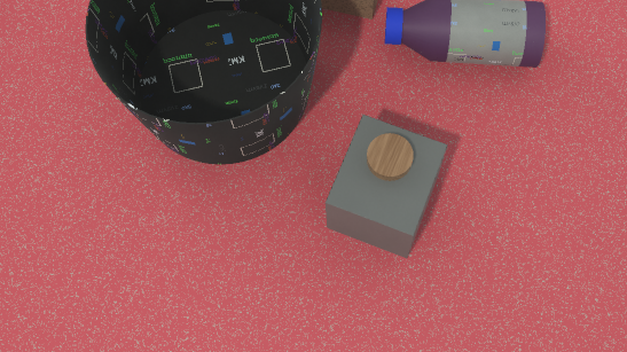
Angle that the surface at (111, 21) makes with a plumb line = 7 degrees
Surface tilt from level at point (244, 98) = 0 degrees
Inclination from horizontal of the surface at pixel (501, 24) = 17 degrees
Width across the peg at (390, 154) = 33 mm
